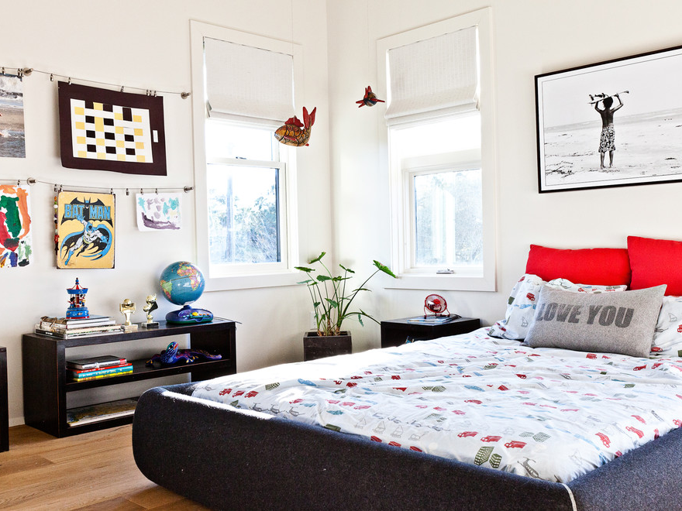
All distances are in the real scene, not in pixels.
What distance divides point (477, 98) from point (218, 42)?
171cm

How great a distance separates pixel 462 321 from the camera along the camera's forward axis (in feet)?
13.0

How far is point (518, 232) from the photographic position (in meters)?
3.90

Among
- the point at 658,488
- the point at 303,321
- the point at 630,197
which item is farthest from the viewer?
the point at 303,321

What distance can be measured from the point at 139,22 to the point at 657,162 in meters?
3.02

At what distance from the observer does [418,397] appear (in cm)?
215

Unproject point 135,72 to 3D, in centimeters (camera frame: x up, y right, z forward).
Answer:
(109, -122, 400)

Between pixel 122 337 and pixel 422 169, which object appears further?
pixel 422 169

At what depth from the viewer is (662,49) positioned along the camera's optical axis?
332cm

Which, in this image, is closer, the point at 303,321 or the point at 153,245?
the point at 153,245

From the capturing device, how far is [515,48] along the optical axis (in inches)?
153

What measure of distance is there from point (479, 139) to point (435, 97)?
40 centimetres

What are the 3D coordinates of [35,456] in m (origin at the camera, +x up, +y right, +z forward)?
(-0.90, -1.37, 3.04)

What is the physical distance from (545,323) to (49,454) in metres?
2.33

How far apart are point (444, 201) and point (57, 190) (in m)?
2.34

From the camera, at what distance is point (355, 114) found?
4.75 metres

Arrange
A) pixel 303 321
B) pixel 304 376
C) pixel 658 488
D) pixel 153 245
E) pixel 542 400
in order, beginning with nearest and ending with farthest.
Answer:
pixel 658 488 < pixel 542 400 < pixel 304 376 < pixel 153 245 < pixel 303 321

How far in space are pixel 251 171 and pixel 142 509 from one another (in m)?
2.71

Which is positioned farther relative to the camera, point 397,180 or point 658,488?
point 397,180

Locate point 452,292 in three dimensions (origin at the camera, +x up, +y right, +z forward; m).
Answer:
(-0.23, 0.71, 4.25)

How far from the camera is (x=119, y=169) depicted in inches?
153

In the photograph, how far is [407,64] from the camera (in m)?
4.44

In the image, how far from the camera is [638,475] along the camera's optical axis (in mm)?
1511
